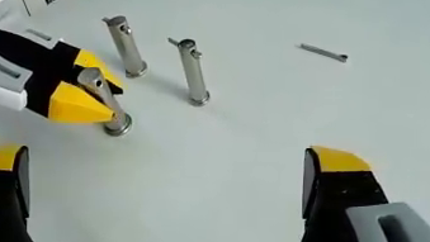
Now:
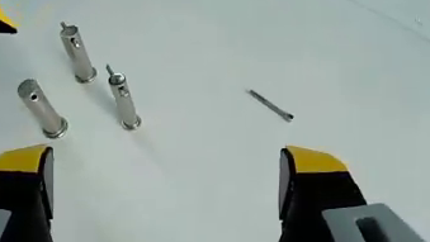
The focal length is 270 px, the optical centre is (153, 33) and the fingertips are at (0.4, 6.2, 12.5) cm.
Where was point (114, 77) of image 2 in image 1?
[184, 41]
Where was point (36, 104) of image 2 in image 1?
[101, 93]
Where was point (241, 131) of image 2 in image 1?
[306, 79]
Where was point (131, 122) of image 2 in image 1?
[200, 97]
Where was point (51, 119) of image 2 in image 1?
[116, 114]
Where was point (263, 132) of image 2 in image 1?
[326, 75]
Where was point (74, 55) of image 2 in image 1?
[124, 47]
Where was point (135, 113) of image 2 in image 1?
[204, 88]
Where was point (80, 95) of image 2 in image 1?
[137, 87]
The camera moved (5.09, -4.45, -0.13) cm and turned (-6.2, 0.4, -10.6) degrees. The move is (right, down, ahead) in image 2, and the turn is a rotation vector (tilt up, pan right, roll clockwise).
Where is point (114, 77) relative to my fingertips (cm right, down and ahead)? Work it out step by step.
Match in image 1: (184, 41)
Lens distortion: small
Without the rotation = (184, 41) rotated by (6.2, -0.4, 10.6) degrees = (183, 17)
Parallax in x = 183 - 114 = 69 px
Pixels from centre = 183 - 153 = 30 px
Depth = (focal length × move right - pixels from centre × move ahead) / parallax = (270 × 5.09 - 30 × (-0.13)) / 69 = (1374.3 - (-3.9)) / 69 = 1378.2 / 69 = 20.0 cm
Right of the camera ≈ -2.9 cm
Down from the camera ≈ 3.4 cm
From the fingertips = (right, down, depth) - fingertips = (-2.9, 3.4, 20.0) - (0.4, 6.2, 12.5) = (-3.3, -2.8, 7.5) cm
Between the fingers? no
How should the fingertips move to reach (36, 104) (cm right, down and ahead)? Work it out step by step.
Match in image 1: (101, 93)
Lens distortion: too large to triangulate
Depth ≈ 20.2 cm
Right of the camera ≈ -9.6 cm
Down from the camera ≈ 5.9 cm
From the fingertips = (right, down, depth) - fingertips = (-9.6, 5.9, 20.2) - (0.4, 6.2, 12.5) = (-10.0, -0.3, 7.7) cm
Between the fingers? no
